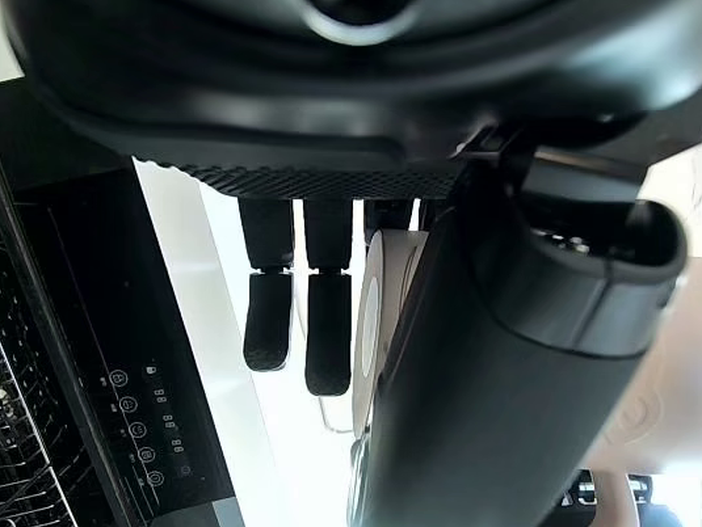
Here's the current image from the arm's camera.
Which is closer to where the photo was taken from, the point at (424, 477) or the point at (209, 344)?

the point at (424, 477)

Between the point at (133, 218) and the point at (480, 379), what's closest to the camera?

the point at (480, 379)

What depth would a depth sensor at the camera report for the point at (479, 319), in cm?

5.9 centimeters

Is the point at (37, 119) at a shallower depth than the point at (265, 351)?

nope

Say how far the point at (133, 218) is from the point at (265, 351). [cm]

24.9 centimeters

